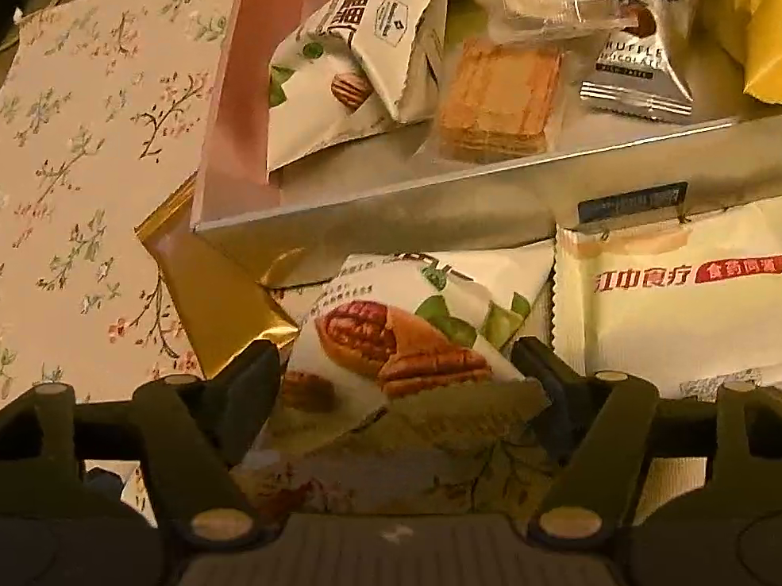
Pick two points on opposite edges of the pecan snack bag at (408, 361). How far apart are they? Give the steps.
Physical span: about 4.5 cm
Endpoints: (404, 254), (412, 446)
Apparent span = sqrt((412 - 404)^2 + (446 - 254)^2) = 192 px
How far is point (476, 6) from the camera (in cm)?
23.1
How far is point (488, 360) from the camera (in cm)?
12.2
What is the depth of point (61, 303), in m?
0.25
